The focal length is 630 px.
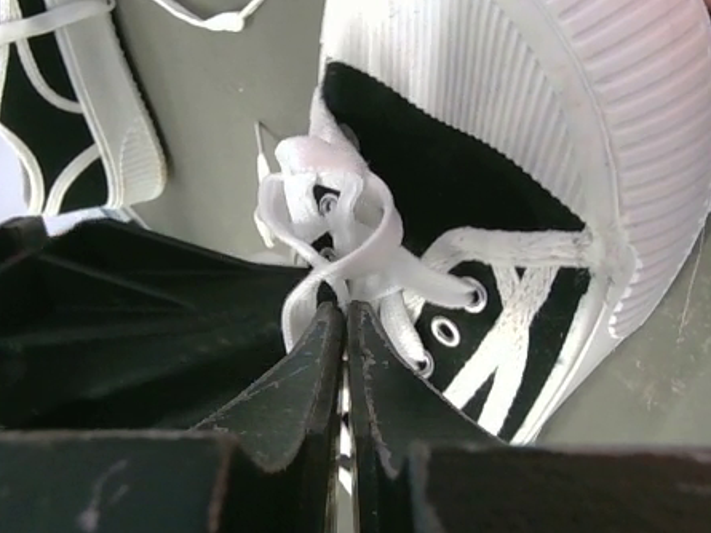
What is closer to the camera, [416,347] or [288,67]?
[416,347]

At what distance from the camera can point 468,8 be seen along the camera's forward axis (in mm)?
108

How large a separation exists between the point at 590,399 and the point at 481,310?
8.5 centimetres

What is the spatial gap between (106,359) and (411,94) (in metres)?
0.089

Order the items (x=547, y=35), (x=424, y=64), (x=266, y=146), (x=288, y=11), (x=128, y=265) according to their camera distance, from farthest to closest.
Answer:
(x=266, y=146) > (x=288, y=11) > (x=128, y=265) > (x=424, y=64) > (x=547, y=35)

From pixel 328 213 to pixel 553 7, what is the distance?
2.69 inches

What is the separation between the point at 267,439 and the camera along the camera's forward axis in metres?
0.073

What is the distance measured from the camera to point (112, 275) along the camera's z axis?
0.536 ft

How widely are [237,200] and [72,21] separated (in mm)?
129

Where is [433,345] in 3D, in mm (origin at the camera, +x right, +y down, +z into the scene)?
(20, 20, 161)

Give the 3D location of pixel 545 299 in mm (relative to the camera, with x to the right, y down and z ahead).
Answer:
(40, 7, 133)

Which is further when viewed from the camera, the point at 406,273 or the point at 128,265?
the point at 128,265

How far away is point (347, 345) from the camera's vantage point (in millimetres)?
117

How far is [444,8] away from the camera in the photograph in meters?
0.113

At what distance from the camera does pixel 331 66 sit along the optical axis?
148mm

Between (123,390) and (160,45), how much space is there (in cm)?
23.8

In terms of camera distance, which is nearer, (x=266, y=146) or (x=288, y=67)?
(x=288, y=67)

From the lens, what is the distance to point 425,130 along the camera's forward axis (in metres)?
0.136

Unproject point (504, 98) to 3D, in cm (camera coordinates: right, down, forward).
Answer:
(2.8, -3.1, 11.4)

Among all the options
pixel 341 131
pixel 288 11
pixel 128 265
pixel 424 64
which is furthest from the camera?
pixel 288 11

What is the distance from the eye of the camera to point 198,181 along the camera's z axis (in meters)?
0.391

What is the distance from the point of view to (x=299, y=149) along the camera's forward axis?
0.472 ft

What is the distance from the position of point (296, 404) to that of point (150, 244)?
0.347 feet
